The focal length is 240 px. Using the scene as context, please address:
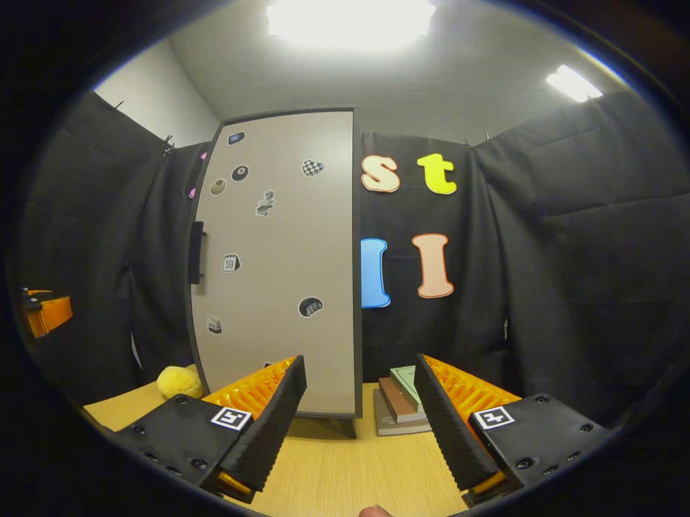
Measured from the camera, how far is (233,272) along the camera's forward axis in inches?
16.65

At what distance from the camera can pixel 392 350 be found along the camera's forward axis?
99.7cm

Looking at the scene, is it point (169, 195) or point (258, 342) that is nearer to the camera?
point (258, 342)

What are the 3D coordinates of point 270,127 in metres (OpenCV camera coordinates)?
(-0.192, -0.374, 0.467)

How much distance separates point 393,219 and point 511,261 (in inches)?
23.10

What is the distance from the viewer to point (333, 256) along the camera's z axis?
410 millimetres

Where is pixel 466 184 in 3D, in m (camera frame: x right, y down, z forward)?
(0.628, -0.447, 1.015)

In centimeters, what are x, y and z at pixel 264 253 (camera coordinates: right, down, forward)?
(-15.5, -1.2, 42.4)

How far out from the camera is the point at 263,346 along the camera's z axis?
0.398 meters

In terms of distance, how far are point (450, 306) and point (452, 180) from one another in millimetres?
752

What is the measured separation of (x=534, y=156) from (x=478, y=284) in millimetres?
714

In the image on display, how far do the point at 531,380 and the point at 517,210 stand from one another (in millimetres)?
790

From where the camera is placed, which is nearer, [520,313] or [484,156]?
[520,313]

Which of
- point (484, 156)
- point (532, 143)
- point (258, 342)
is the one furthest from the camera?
point (484, 156)

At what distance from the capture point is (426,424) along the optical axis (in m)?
0.375

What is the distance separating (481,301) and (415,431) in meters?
0.709

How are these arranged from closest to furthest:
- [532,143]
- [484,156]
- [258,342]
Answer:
[258,342]
[532,143]
[484,156]

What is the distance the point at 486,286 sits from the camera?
85.8 cm

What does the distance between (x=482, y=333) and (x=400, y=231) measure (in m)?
0.662

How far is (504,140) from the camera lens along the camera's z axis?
2.511 ft

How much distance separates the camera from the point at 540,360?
21.14 inches

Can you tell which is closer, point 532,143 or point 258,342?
point 258,342

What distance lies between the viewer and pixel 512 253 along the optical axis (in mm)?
743
